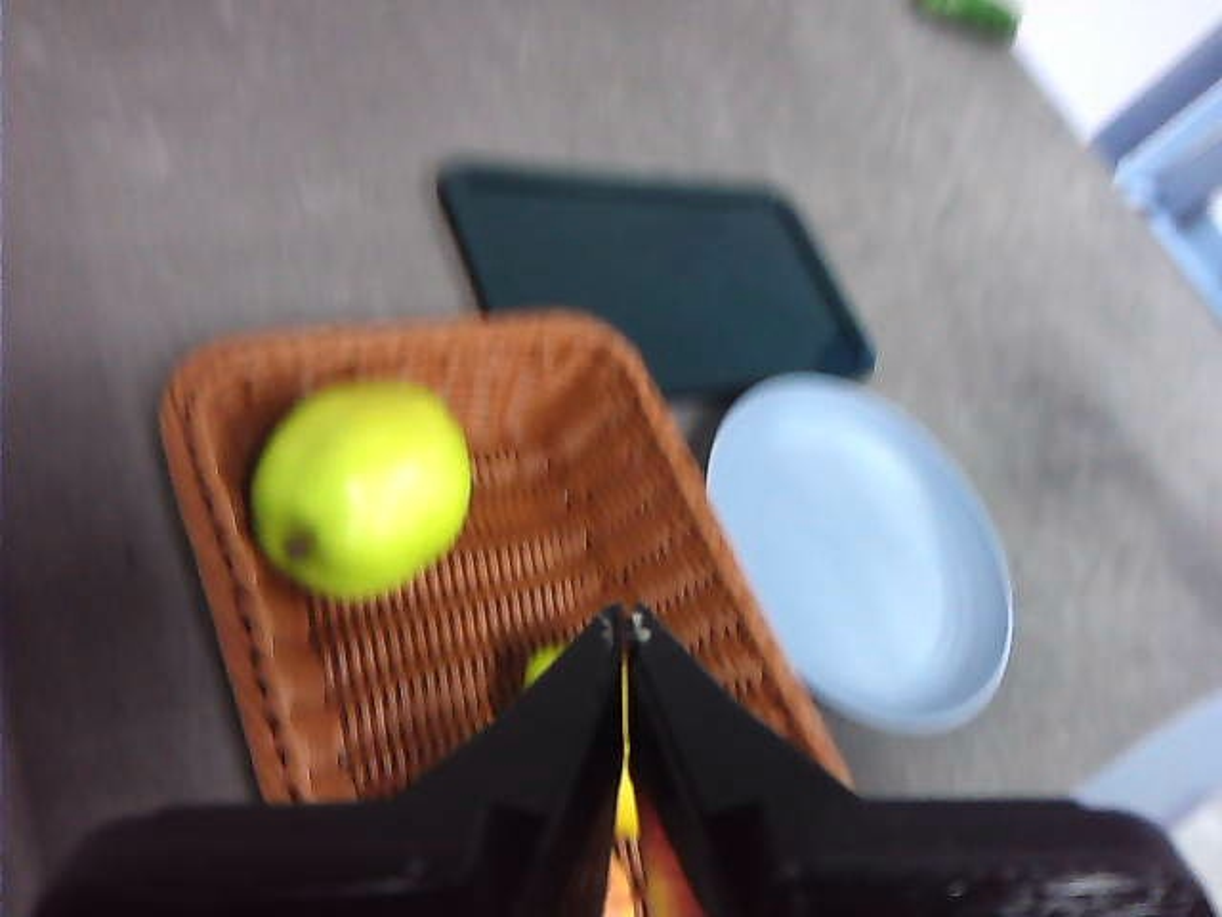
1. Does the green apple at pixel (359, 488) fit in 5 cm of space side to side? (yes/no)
no
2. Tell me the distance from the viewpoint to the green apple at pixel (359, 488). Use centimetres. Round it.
Maybe 28 cm.
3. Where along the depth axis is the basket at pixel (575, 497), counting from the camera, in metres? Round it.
The camera is 0.41 m from the basket at pixel (575, 497).
